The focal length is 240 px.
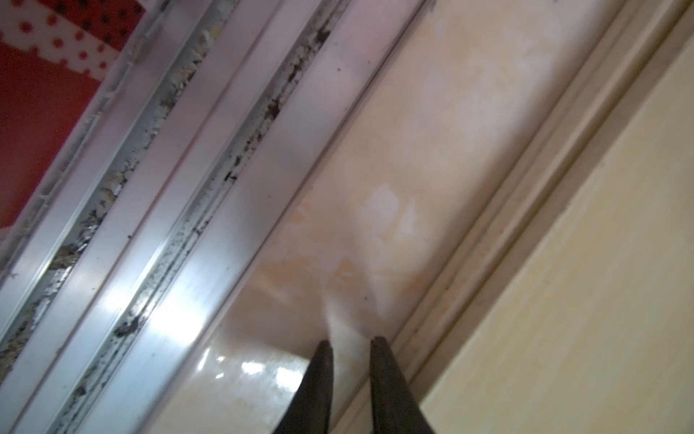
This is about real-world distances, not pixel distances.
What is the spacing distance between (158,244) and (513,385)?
0.151 m

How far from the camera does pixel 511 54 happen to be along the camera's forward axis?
0.298 feet

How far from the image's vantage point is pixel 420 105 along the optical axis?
8.7 centimetres

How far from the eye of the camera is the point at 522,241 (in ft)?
0.298

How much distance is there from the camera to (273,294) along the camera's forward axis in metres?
0.086

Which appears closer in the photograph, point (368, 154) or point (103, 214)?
point (368, 154)

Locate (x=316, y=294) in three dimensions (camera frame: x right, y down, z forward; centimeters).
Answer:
(-1.3, 2.8, 9.1)

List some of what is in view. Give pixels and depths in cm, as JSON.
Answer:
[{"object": "board", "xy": [582, 281], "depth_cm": 10.0}, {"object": "aluminium rail", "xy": [169, 225], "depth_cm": 9.1}]

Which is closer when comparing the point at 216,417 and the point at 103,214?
the point at 216,417

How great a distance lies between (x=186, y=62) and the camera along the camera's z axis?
0.106m

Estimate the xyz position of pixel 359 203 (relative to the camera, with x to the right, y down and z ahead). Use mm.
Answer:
(3, -4, 88)

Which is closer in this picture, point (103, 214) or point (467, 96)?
point (467, 96)

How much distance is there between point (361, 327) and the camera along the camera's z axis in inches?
3.87

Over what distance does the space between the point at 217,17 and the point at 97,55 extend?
46 mm

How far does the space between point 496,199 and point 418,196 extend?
0.112ft

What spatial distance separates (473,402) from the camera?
9.7cm

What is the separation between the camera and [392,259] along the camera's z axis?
0.096 m

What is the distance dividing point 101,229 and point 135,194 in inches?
0.87
